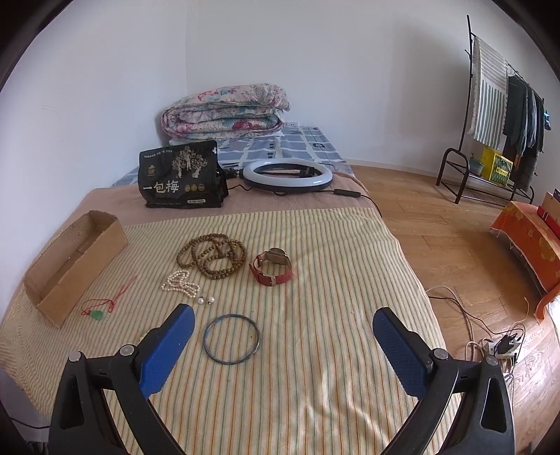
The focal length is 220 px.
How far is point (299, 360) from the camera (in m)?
0.216
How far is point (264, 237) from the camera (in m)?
0.378
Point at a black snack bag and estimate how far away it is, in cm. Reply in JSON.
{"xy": [185, 176], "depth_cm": 44.9}
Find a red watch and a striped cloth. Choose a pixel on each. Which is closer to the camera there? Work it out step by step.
Red watch: pixel (275, 254), depth ≈ 32.8 cm
Striped cloth: pixel (319, 387), depth ≈ 18.8 cm
Compare the depths: 18.8 < 32.8
Answer: striped cloth
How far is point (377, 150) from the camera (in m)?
1.568
